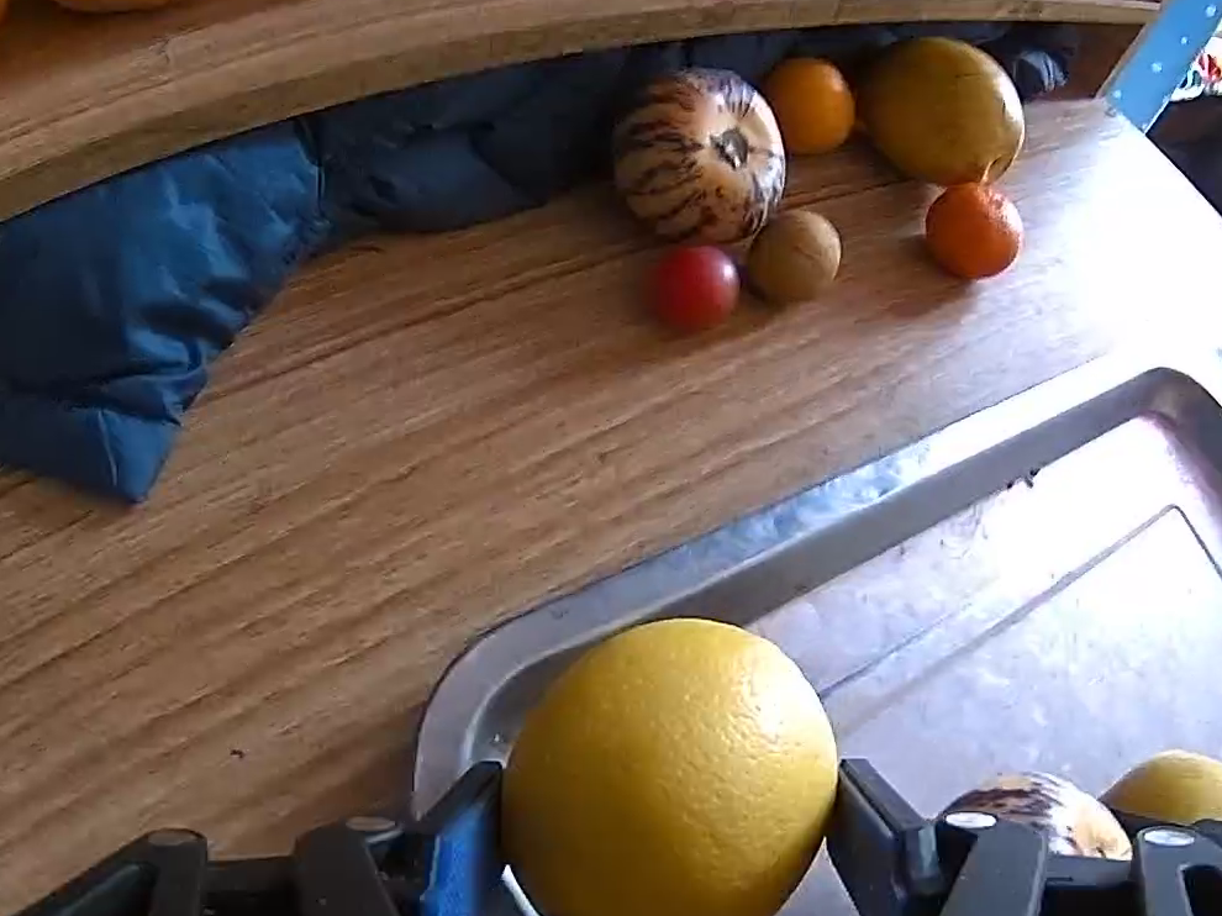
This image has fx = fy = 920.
the cherry tomato aperture needed (meters): 0.025
larger camera distance the cherry tomato or the dark blue quilted cloth at x=61, y=342: cherry tomato
